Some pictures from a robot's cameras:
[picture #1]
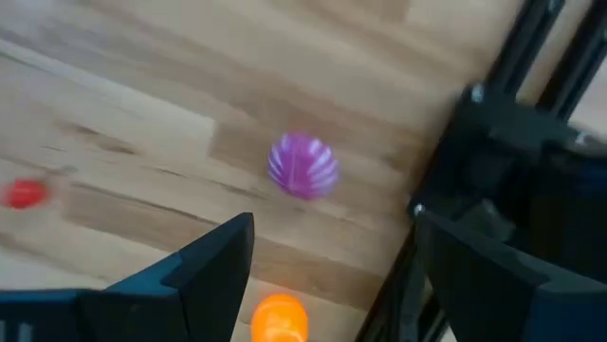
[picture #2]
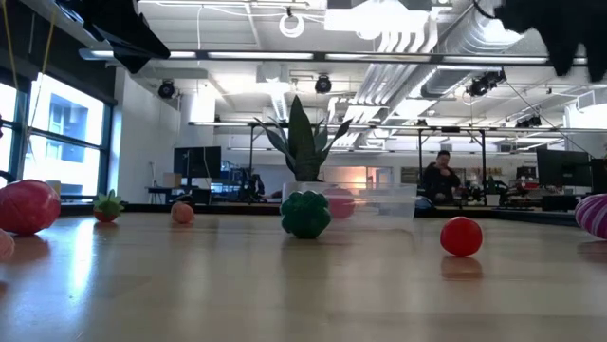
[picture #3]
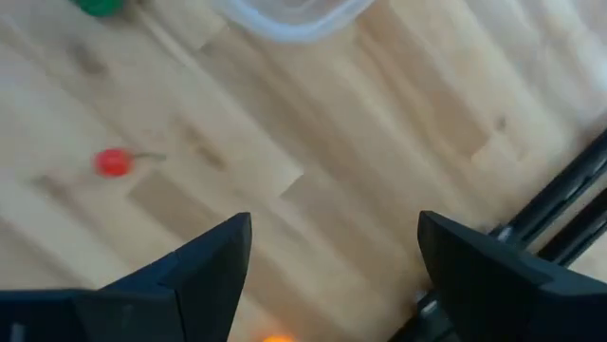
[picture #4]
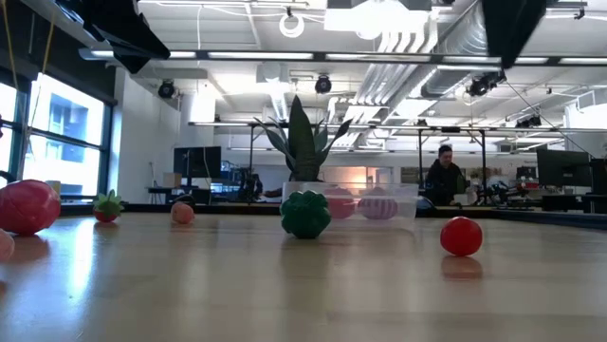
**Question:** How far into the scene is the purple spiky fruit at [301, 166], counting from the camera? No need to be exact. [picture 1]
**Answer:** Approx. 24 cm

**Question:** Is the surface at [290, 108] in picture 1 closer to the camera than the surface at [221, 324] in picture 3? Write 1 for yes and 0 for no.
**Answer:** 0

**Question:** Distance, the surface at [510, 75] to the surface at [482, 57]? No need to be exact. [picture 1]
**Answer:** Approx. 3 cm

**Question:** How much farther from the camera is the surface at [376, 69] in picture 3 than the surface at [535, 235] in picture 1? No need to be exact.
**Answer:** 13 cm

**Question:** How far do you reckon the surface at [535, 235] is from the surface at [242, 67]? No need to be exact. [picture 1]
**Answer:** Approx. 23 cm

